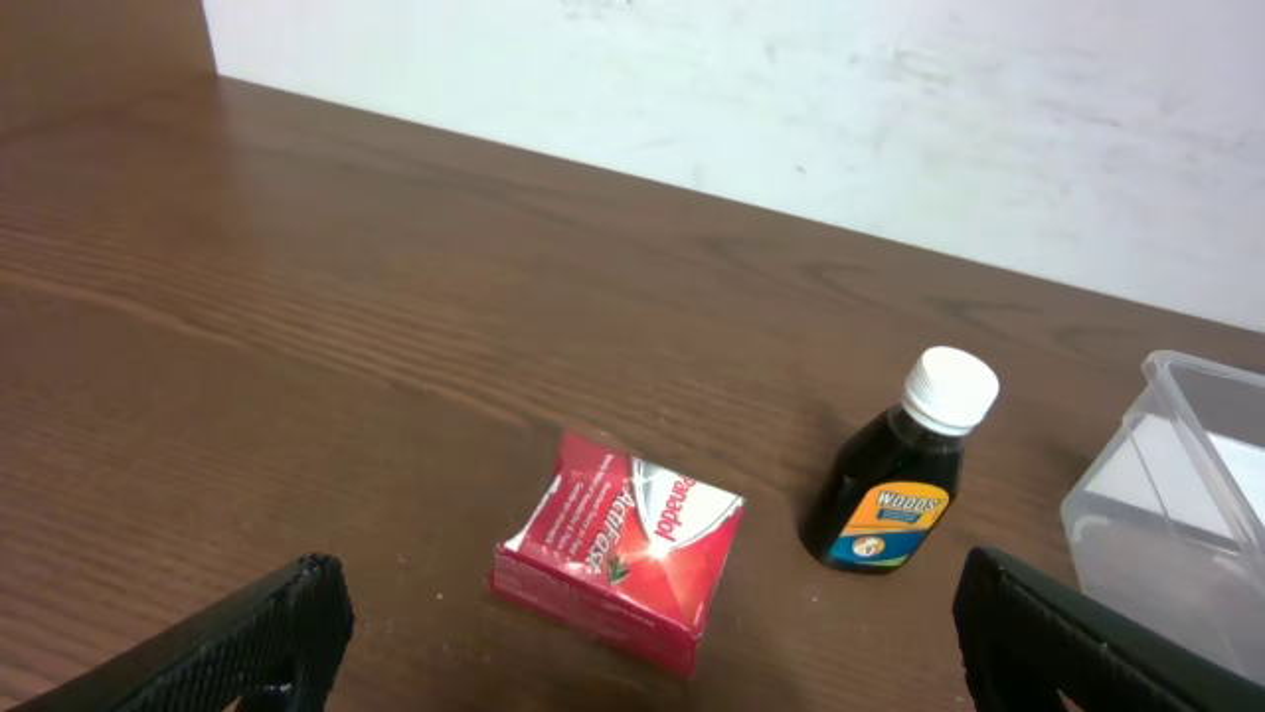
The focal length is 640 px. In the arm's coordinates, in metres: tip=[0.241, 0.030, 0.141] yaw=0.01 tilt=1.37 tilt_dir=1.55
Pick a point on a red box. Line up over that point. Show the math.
Red box: pixel (617, 548)
Where the gripper would land: below the picture
Offset right in the picture ≈ 0.016 m
Offset up in the picture ≈ 0.096 m
Picture right, in the arm's axes = (cos(yaw), sin(yaw)) = (cos(0.01), sin(0.01)) = (1.000, 0.010)
Picture up, in the arm's axes = (-sin(yaw), cos(yaw)) = (-0.010, 1.000)
Move = offset right * picture right + offset up * picture up = 0.016 * (1.000, 0.010) + 0.096 * (-0.010, 1.000) = (0.015, 0.096) m
Goal = tip + move = (0.241, 0.030) + (0.015, 0.096) = (0.256, 0.126) m
Length of the move = sqrt(0.015^2 + 0.096^2) = 0.097 m
Already lined up (within 0.02 m)? 0.097 >= 0.02, so no
